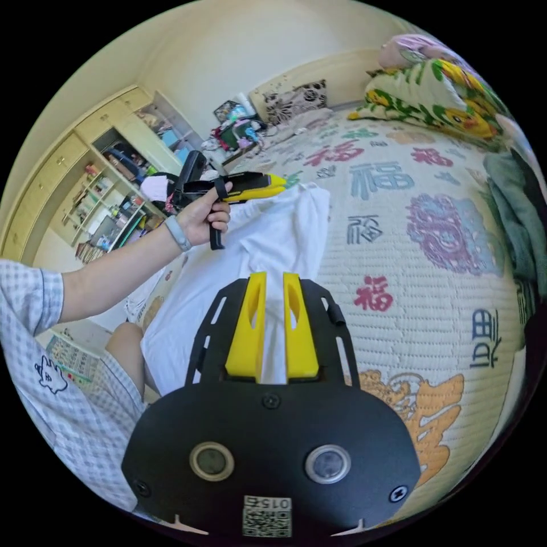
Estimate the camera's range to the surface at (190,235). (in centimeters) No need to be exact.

Around 26 cm

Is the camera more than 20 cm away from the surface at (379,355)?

No

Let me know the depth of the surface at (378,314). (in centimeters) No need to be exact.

Around 16 cm

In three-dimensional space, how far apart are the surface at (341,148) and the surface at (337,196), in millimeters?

Around 320 mm

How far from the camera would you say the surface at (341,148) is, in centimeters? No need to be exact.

Around 42 cm

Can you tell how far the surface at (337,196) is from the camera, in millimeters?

Around 294 mm

